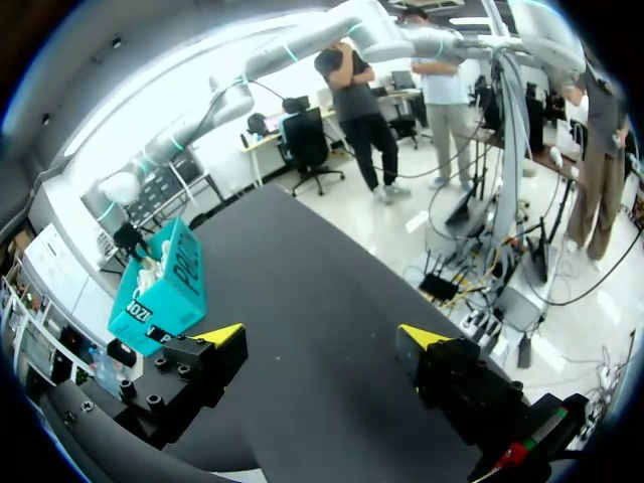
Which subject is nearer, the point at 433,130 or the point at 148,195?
the point at 433,130

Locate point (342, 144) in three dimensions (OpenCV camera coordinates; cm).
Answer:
(35.6, -180.5, 343.1)

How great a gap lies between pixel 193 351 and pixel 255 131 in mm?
3143

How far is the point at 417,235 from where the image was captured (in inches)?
55.98

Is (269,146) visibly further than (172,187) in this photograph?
Yes

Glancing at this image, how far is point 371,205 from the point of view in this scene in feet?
6.164

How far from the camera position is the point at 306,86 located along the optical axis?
267.9cm

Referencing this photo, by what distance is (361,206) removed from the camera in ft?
6.303

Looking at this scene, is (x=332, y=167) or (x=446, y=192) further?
(x=332, y=167)

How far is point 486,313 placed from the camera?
0.744 m

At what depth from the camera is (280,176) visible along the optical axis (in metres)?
3.239

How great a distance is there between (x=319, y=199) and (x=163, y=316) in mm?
2017

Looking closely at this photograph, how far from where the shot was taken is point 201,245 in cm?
74.5

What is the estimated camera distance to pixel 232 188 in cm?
299.3

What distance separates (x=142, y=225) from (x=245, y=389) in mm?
2943

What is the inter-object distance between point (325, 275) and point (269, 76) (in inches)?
130.78

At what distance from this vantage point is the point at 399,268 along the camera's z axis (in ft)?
4.138

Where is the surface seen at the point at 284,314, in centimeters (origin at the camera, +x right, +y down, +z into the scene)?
(-7.5, 13.4, 40.2)

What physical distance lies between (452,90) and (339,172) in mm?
1636

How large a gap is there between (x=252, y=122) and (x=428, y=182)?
2.452 metres

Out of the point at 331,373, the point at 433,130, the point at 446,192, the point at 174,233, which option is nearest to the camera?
the point at 331,373

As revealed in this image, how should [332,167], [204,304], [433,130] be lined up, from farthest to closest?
1. [332,167]
2. [433,130]
3. [204,304]

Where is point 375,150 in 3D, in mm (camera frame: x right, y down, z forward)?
(795, -1435, 2866)
